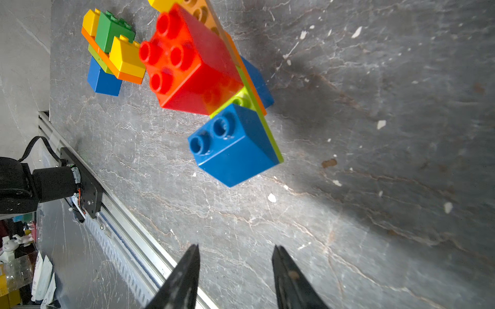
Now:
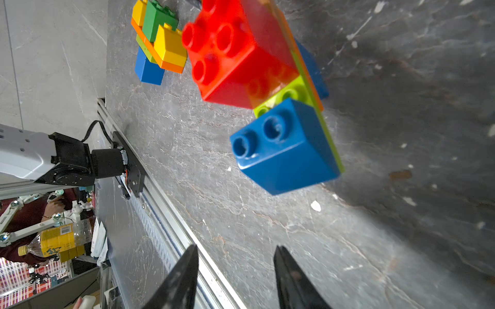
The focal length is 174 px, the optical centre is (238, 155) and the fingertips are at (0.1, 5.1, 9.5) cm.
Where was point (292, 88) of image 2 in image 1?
[238, 97]
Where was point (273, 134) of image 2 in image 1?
[221, 132]
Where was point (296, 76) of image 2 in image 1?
[241, 87]
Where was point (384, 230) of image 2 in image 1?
[322, 209]
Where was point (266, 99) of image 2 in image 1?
[219, 106]
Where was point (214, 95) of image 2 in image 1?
[172, 102]
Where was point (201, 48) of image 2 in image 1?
[157, 63]
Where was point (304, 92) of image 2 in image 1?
[248, 100]
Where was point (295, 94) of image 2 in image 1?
[241, 101]
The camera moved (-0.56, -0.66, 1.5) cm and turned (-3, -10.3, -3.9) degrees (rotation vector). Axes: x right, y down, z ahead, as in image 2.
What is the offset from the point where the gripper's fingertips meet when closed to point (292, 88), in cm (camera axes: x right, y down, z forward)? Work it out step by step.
Match in image 1: (238, 97)
Lens distortion: small
Corrected for the turn = (238, 97) rotated by (3, 10.3, 3.9) degrees = (274, 87)
Shift in x = 274 - 292 = -18 px
Pixels from centre = 274 - 238 = 36 px
Depth = (focal length × move right - pixels from centre × move ahead) / shift = (174 × (-0.56) - 36 × 1.5) / (-18) = (-97.44 - 54) / (-18) = -151.44 / (-18) = 8.4 cm
Right of the camera ≈ 2.6 cm
Down from the camera ≈ -3.0 cm
Offset = (right, down, depth) - fingertips = (2.6, -3.0, 8.4) - (0.1, 5.1, 9.5) = (2.5, -8.1, -1.1) cm
Would the fingertips close on that exact spot? no
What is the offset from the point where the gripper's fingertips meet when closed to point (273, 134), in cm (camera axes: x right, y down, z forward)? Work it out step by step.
Match in image 1: (221, 132)
Lens distortion: small
Corrected for the turn = (221, 132) rotated by (3, 10.3, 3.9) degrees = (254, 123)
Shift in x = 254 - 273 = -19 px
Pixels from centre = 254 - 238 = 16 px
Depth = (focal length × move right - pixels from centre × move ahead) / shift = (174 × (-0.56) - 16 × 1.5) / (-19) = (-97.44 - 24) / (-19) = -121.44 / (-19) = 6.4 cm
Right of the camera = (x - centre x) × depth / focal length = (273 - 238) × 6.4 / 174 = 1.3 cm
Down from the camera = (y - centre y) × depth / focal length = (134 - 155) × 6.4 / 174 = -0.8 cm
Offset = (right, down, depth) - fingertips = (1.3, -0.8, 6.4) - (0.1, 5.1, 9.5) = (1.2, -5.9, -3.1) cm
Would the fingertips close on that exact spot? no
